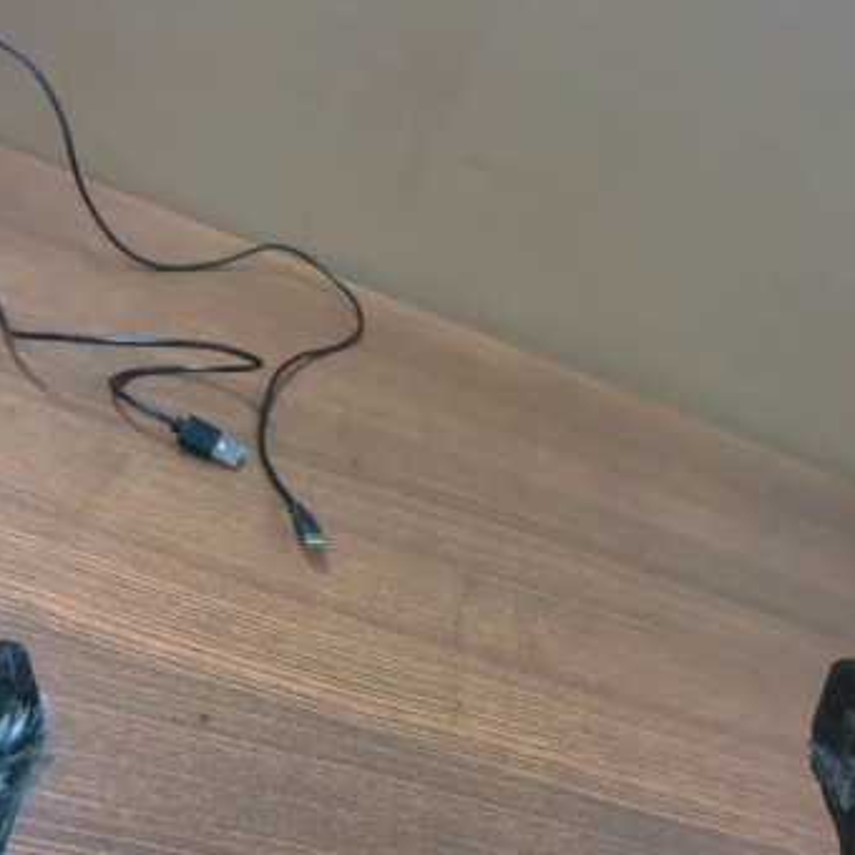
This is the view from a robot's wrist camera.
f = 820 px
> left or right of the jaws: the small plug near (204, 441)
left
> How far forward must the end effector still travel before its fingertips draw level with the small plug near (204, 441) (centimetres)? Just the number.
26.7
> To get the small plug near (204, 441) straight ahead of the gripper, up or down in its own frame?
down
